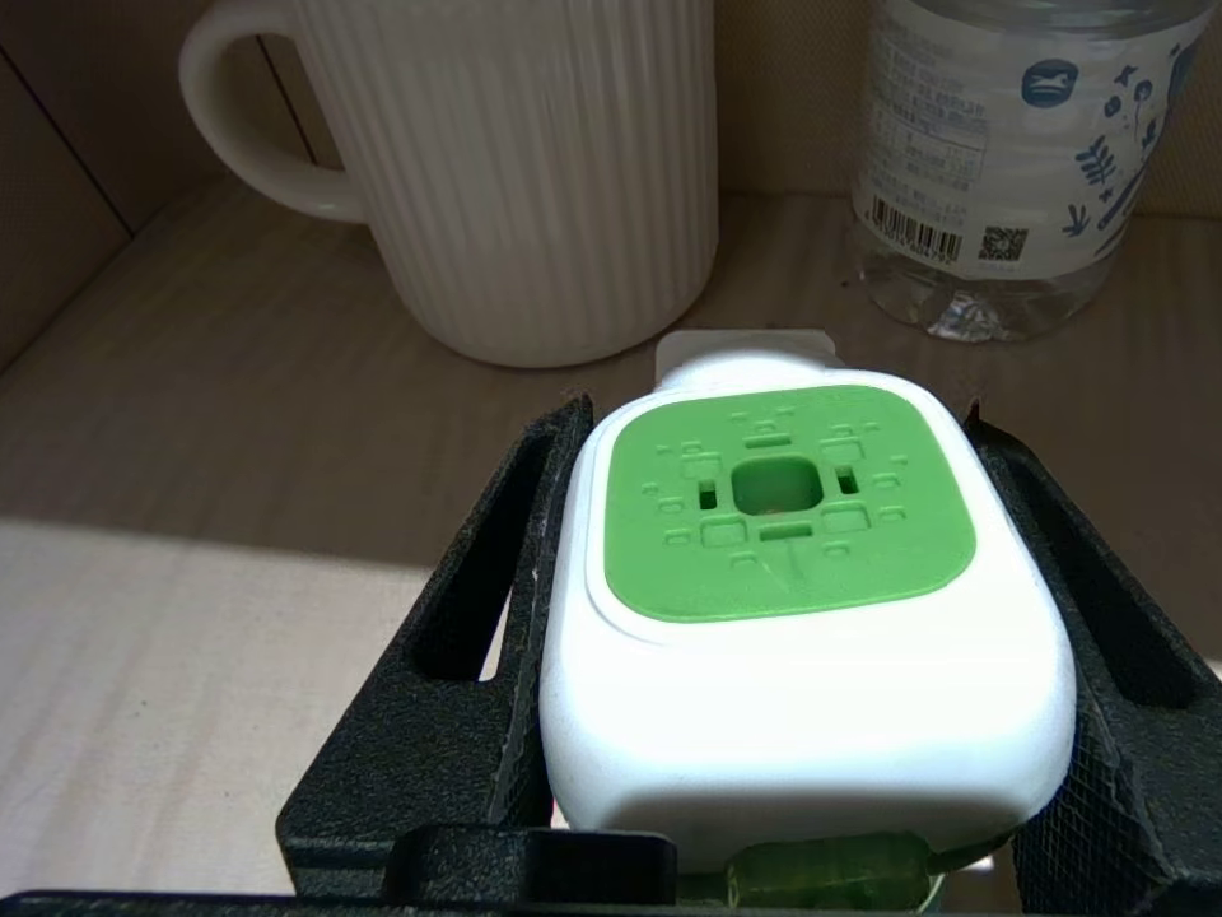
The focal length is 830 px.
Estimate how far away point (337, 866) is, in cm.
6.1
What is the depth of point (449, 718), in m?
0.071
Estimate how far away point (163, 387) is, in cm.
21.0
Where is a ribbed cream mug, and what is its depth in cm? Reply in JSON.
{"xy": [525, 167], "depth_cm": 17.1}
